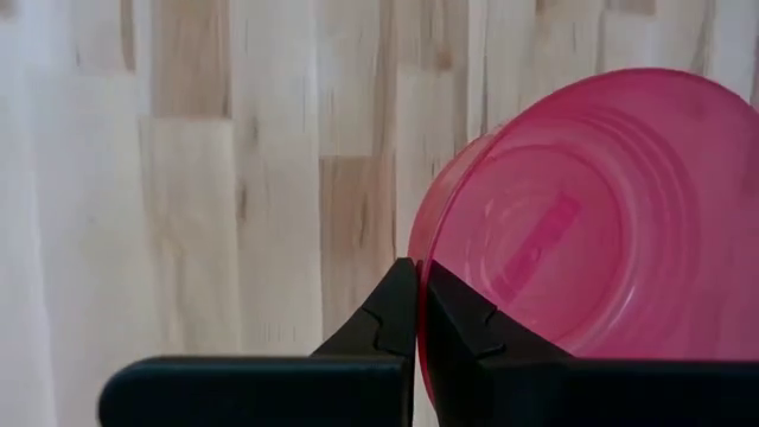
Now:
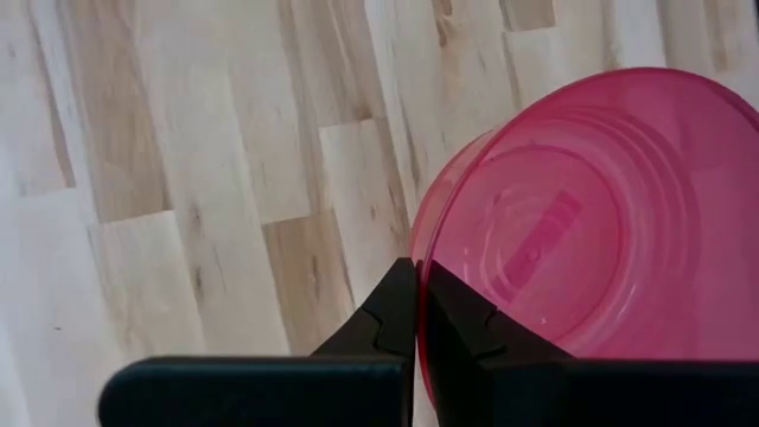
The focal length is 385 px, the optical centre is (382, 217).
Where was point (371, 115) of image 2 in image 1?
[452, 68]
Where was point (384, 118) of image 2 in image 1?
[465, 72]
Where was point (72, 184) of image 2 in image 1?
[132, 67]
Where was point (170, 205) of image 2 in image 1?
[229, 113]
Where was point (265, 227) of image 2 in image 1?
[322, 160]
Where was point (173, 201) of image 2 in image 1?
[233, 109]
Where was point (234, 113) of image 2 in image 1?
[314, 31]
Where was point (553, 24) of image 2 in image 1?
[653, 13]
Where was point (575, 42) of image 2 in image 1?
[670, 37]
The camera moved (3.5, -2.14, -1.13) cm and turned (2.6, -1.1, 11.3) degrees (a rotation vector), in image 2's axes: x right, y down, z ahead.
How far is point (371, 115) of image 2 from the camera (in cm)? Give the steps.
In image 1: (452, 68)
Lens distortion: small
Corrected for the turn = (452, 68) rotated by (-2.6, 1.1, -11.3) degrees = (430, 76)
Shift in x = 430 - 371 = 59 px
Pixels from centre = 430 - 382 = 48 px
Depth = (focal length * move right - pixels from centre * move ahead) / shift = (385 * 3.5 - 48 * (-1.13)) / 59 = (1347.5 - (-54.24)) / 59 = 1401.74 / 59 = 23.8 cm
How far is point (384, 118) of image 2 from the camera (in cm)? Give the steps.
In image 1: (465, 72)
Lens distortion: small
Corrected for the turn = (465, 72) rotated by (-2.6, 1.1, -11.3) degrees = (443, 77)
Shift in x = 443 - 384 = 59 px
Pixels from centre = 443 - 382 = 61 px
Depth = (focal length * move right - pixels from centre * move ahead) / shift = (385 * 3.5 - 61 * (-1.13)) / 59 = (1347.5 - (-68.93)) / 59 = 1416.43 / 59 = 24.0 cm
